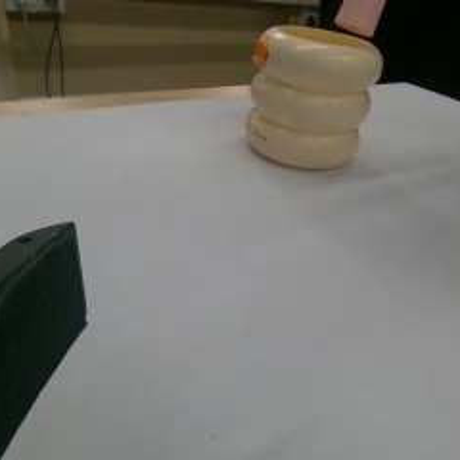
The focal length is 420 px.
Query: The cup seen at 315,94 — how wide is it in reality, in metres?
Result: 0.10m
